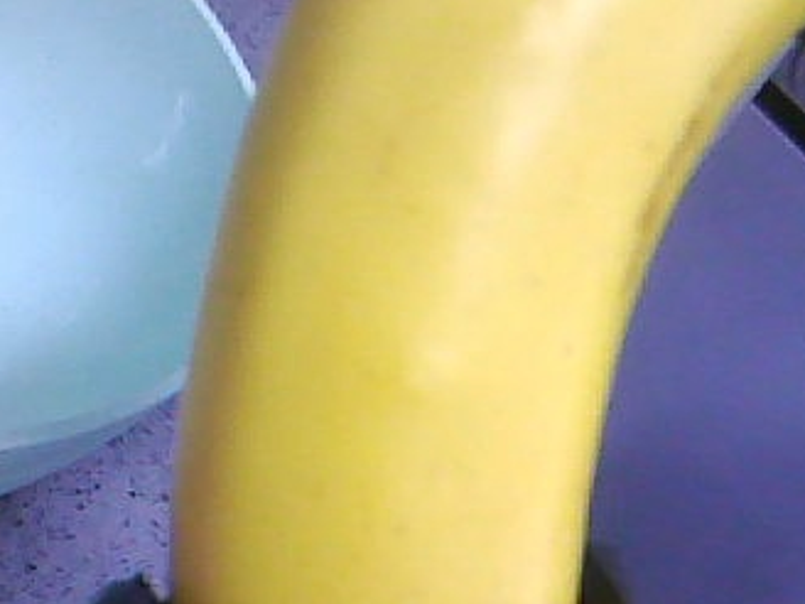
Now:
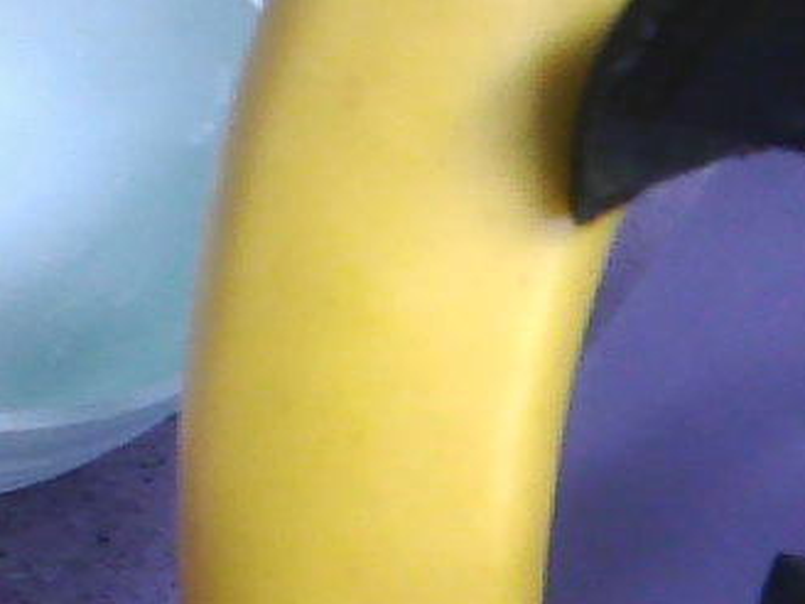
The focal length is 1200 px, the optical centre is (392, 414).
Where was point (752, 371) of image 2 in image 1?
[690, 420]
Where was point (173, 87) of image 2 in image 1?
[124, 114]
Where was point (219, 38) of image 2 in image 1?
[174, 67]
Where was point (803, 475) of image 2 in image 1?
[737, 524]
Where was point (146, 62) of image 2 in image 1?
[98, 88]
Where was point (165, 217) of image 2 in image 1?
[111, 244]
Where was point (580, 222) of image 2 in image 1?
moved
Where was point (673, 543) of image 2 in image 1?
hidden
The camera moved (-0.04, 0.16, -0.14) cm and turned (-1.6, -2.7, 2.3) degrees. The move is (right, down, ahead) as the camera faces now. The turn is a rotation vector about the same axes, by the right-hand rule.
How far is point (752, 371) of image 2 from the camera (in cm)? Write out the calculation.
In image 1: (690, 420)
Lens distortion: small
Without the rotation = (690, 420) rotated by (1.6, 2.7, -2.3) degrees = (750, 373)
Parallax in x = 750 - 752 = -2 px, too small to triangulate
Estimated depth ~ 99.2 cm
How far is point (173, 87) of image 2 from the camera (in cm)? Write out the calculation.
In image 1: (124, 114)
Lens distortion: small
Without the rotation = (124, 114) rotated by (1.6, 2.7, -2.3) degrees = (169, 91)
Parallax in x = 169 - 173 = -4 px, too small to triangulate
Estimated depth ~ 32.4 cm
